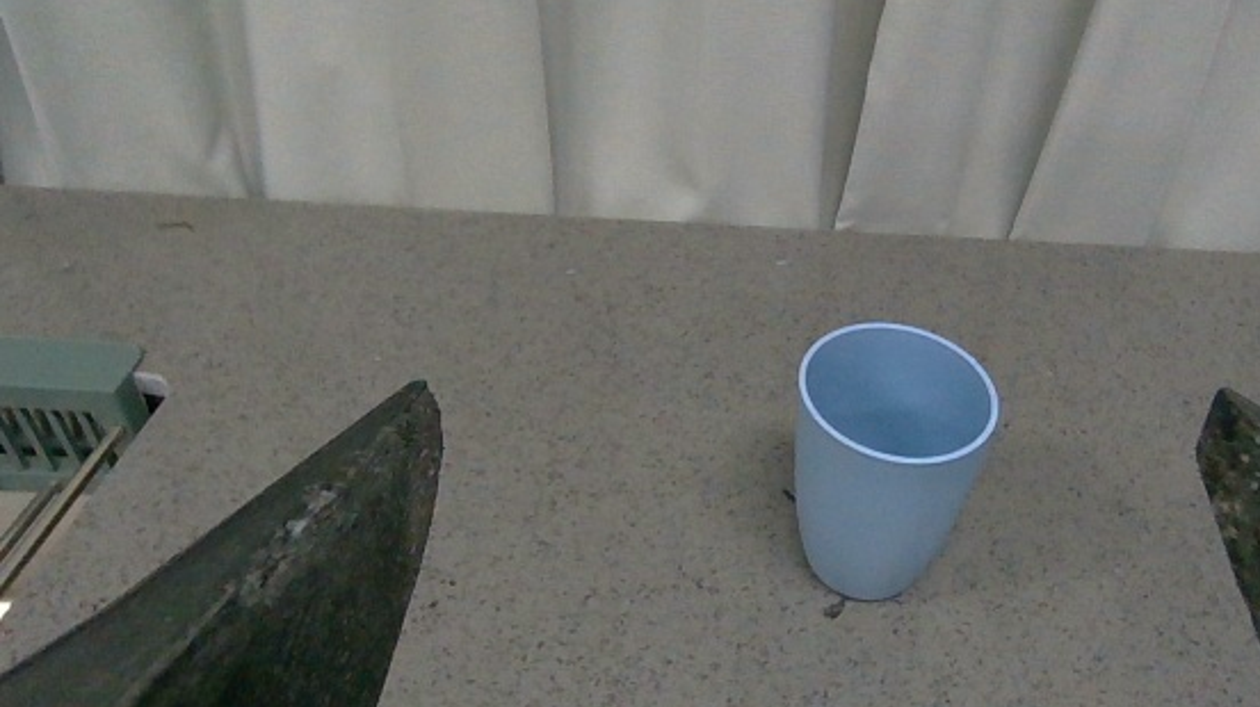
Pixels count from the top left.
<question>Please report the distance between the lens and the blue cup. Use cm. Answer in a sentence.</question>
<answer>The scene depth at the blue cup is 32.4 cm.</answer>
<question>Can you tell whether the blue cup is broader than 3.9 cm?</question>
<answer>Yes.</answer>
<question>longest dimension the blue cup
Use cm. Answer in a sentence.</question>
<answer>At its longest, the blue cup measures roughly 11.6 cm.</answer>
